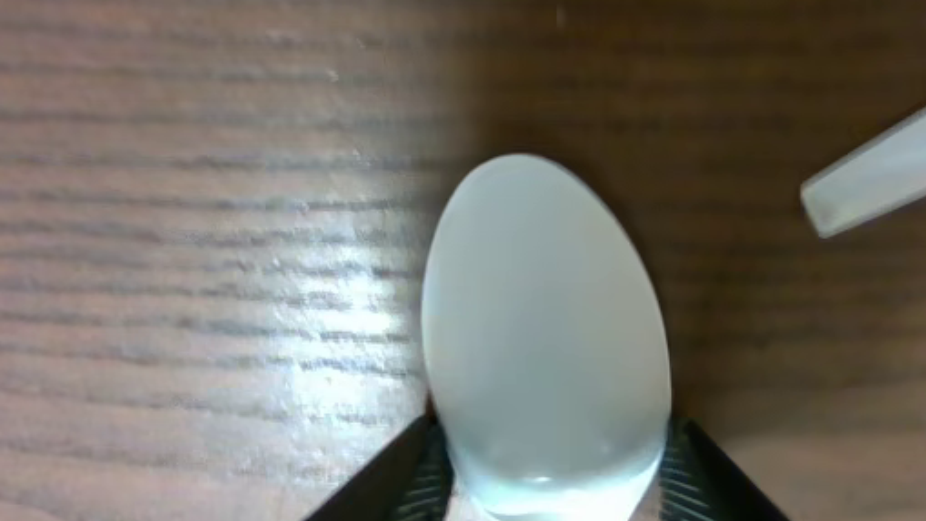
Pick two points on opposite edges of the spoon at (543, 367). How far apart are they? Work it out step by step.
Real span ≈ 3.5 cm
Endpoints: (430, 381), (666, 352)
Span in the image = sqrt((666 - 430)^2 + (381 - 352)^2) = 238 px
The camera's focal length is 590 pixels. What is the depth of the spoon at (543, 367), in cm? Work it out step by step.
Distance from the camera = focal length * real span / span in the image = 590 * 3.5 / 238 = 8.7 cm
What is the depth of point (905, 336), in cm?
8.8
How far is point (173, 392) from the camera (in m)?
0.095
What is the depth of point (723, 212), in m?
0.083
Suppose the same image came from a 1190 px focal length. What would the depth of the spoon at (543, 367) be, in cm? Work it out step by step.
Distance from the camera = focal length * real span / span in the image = 1190 * 3.5 / 238 = 17.5 cm
